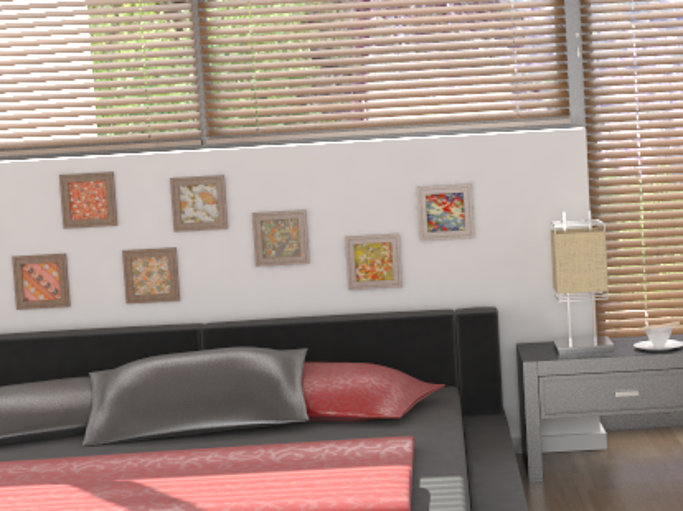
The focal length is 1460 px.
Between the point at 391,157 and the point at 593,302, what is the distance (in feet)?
2.99

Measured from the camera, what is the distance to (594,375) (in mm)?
4974

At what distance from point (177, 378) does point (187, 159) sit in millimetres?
1015

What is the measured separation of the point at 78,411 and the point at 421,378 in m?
1.23

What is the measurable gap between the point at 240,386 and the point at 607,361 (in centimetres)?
126

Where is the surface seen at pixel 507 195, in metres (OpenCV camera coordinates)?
(0.61, -0.22, 5.37)

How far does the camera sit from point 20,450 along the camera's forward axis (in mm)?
4663

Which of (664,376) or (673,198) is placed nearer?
(664,376)

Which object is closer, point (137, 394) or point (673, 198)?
point (137, 394)

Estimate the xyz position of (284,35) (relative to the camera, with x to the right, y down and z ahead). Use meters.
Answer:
(-0.22, -0.85, 5.66)

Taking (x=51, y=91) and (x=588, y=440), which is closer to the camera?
(x=588, y=440)

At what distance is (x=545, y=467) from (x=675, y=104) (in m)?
1.50

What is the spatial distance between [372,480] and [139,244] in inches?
78.6

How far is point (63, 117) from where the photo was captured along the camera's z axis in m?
5.79

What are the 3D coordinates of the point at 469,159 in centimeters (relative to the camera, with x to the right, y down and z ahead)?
(47, -36, 537)

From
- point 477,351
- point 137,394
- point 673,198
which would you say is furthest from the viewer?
point 673,198

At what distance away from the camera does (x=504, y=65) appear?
5667mm

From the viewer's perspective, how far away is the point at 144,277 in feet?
18.0

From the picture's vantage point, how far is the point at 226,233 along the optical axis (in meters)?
5.46

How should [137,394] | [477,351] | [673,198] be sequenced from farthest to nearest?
[673,198] > [477,351] > [137,394]

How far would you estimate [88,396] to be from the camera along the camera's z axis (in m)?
4.89

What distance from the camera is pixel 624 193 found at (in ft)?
18.4

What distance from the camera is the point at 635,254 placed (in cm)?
564
